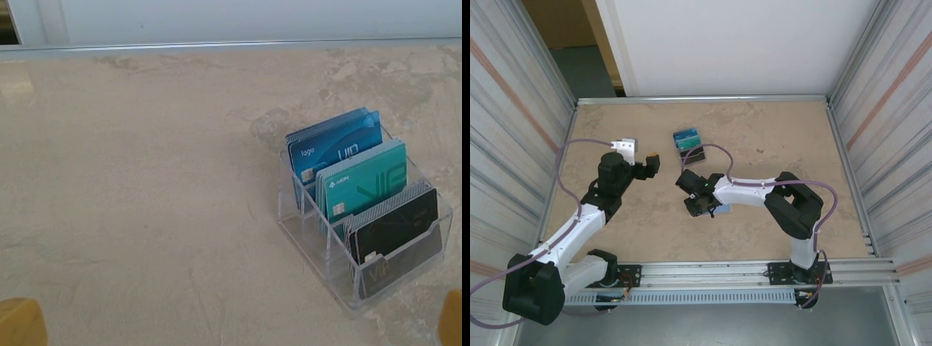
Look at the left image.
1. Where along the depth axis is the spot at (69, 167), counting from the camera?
14.0 in
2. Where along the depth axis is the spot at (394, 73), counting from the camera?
19.9 in
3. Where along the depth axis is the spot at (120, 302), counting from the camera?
11.1 in
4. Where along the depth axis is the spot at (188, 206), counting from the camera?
13.4 in
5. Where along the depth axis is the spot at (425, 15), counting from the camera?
25.3 in
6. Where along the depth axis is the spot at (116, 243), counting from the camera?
12.2 in
